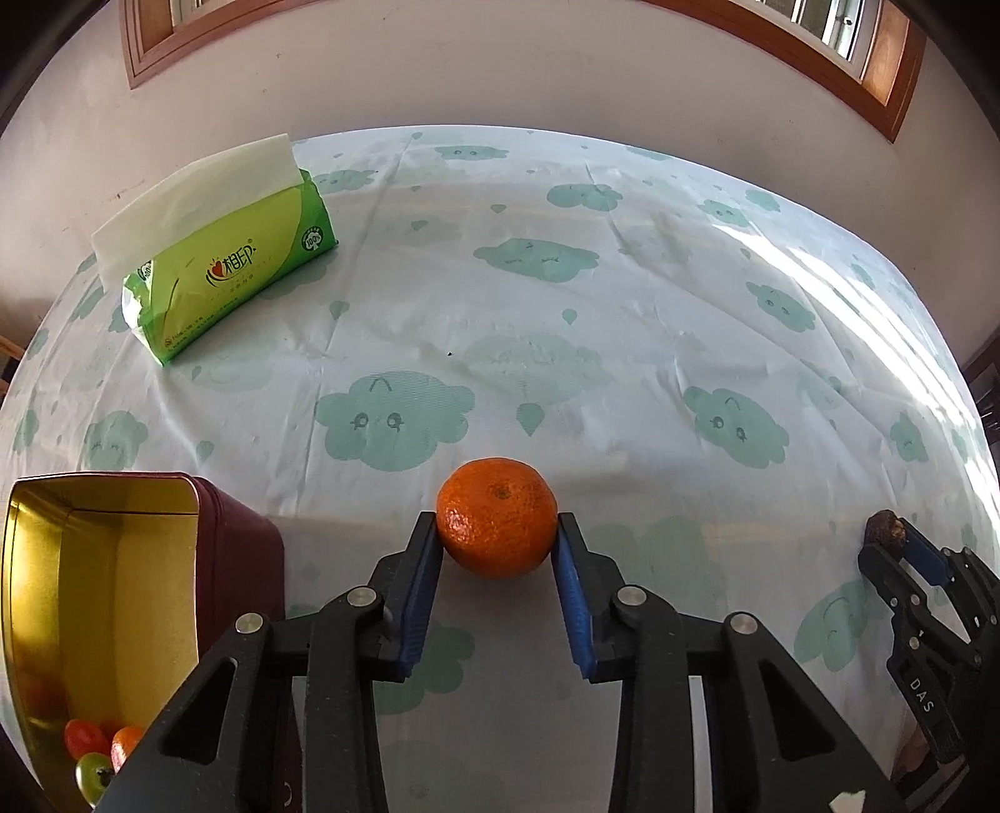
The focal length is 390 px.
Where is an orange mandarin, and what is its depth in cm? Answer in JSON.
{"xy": [496, 524], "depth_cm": 10.0}
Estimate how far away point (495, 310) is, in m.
0.19
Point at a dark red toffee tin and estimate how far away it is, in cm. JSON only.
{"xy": [234, 551], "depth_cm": 9.1}
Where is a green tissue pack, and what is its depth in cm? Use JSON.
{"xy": [230, 268], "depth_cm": 15.8}
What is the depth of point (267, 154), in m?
0.14
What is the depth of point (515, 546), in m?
0.10
